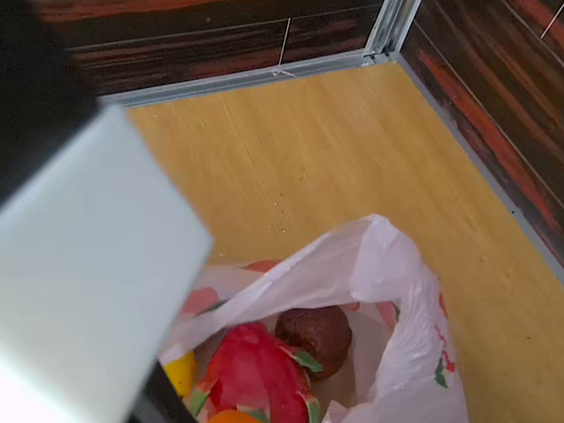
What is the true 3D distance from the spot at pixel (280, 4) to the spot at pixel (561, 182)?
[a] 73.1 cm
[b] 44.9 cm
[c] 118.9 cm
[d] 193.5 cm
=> b
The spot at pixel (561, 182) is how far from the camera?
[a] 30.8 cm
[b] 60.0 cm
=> b
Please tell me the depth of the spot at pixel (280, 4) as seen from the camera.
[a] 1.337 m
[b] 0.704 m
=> b
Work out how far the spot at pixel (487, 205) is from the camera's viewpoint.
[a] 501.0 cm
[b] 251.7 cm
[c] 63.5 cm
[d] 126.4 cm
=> c
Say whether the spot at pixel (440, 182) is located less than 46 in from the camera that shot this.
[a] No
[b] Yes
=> b
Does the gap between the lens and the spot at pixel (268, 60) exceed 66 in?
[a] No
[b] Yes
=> a
